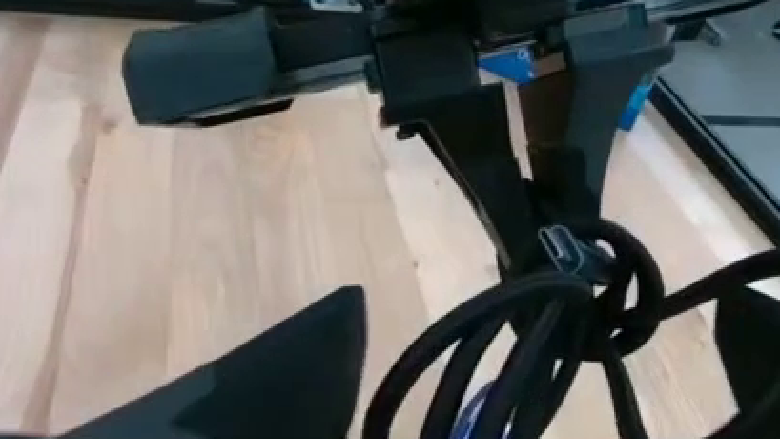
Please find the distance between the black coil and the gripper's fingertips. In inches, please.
0.6 inches
